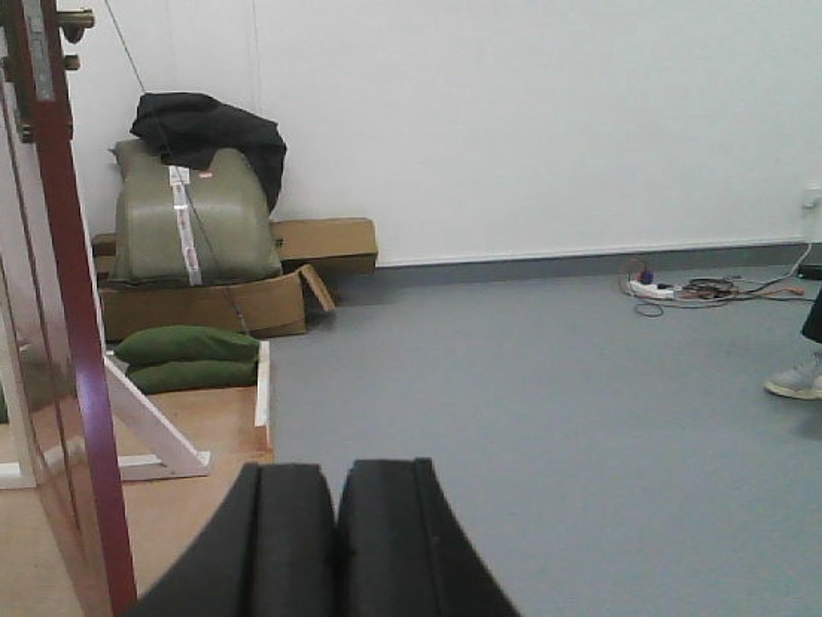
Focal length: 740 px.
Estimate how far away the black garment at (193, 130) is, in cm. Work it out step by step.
Real size ≈ 61.5 cm
Opposite edges: (138, 106), (282, 170)
Apparent size = √((282 − 138)² + (170 − 106)²) = 158 px
Depth = focal length × real size ÷ apparent size = 740 × 61.5 ÷ 158 = 288.0 cm
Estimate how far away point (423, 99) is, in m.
3.211
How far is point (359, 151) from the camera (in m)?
3.266
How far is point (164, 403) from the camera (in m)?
2.355
